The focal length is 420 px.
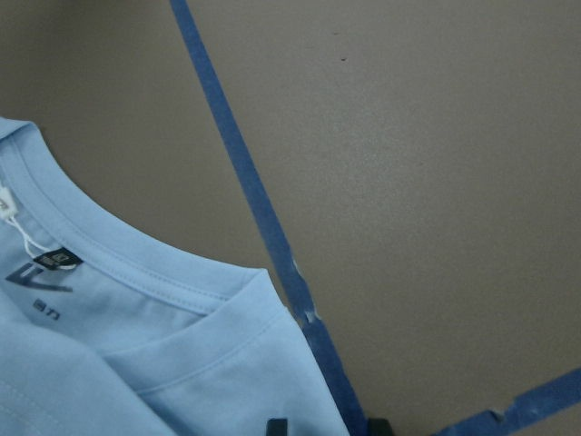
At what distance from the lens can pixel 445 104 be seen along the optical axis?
0.215m

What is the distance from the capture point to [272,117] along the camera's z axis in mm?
223

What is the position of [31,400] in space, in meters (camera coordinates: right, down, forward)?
(-0.100, 0.071, 0.161)

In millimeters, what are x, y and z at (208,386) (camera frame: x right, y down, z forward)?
(-33, 66, 164)

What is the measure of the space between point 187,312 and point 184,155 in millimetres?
83

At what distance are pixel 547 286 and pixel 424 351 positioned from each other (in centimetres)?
5.8

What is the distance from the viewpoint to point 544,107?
208 mm

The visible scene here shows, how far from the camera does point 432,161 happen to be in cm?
20.2

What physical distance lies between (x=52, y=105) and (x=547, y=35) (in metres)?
0.282

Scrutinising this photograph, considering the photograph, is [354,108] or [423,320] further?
[354,108]

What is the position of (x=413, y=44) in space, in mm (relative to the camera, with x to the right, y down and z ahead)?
(68, -96, 235)

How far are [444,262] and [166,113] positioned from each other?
0.164 meters

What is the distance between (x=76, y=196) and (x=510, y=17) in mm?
255

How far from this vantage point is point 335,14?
25.2cm

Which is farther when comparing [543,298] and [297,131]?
[297,131]

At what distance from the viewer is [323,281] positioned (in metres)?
0.182

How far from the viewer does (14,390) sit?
0.162m

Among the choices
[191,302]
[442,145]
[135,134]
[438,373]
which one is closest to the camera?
[438,373]

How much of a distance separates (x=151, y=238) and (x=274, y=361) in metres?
0.084

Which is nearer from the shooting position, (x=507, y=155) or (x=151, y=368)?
(x=151, y=368)

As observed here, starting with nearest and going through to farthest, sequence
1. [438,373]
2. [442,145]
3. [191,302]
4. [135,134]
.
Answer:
[438,373] < [191,302] < [442,145] < [135,134]

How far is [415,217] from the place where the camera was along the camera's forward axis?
0.190m

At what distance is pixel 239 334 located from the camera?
0.553 feet
